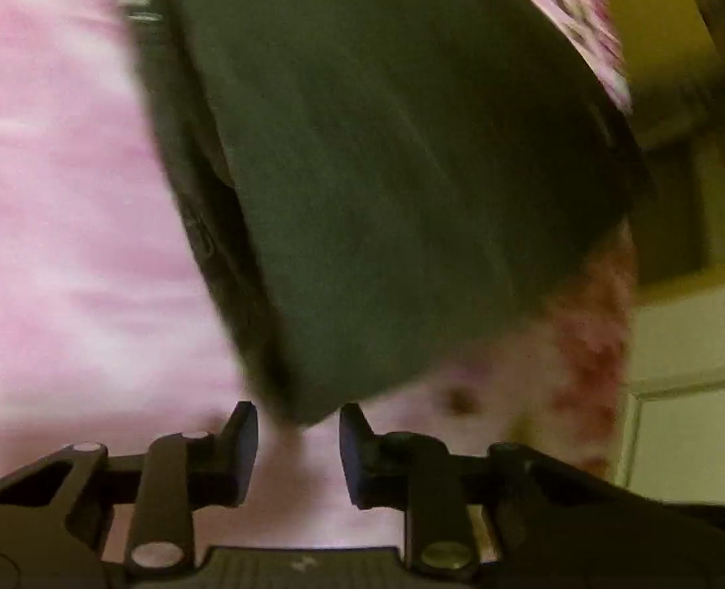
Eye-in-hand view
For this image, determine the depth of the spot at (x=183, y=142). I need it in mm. 202
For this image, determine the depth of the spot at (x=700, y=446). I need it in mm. 1099
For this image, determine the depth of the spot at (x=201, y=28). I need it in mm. 201
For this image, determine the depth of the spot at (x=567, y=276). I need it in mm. 339
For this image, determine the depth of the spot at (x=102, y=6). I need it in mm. 201
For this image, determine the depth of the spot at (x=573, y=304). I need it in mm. 351
